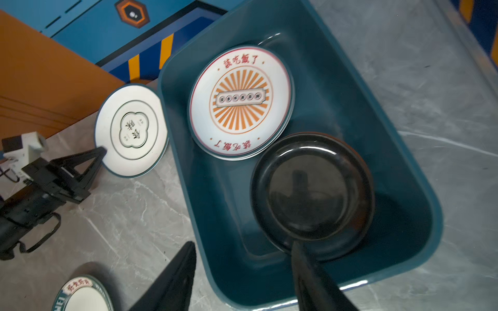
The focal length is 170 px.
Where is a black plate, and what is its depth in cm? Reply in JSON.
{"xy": [312, 186], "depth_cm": 23.5}
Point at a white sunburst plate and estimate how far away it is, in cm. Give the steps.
Location: (241, 105)
Endpoints: (196, 142), (283, 65)
Size in pixels = √((283 − 196)² + (142 − 65)²) = 116 px
Actual size ≈ 18.1 cm
Depth = focal length × actual size ÷ size in pixels = 170 × 18.1 ÷ 116 = 26.5 cm
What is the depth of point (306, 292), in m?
0.08
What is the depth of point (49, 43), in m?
0.29
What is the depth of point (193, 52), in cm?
29.0
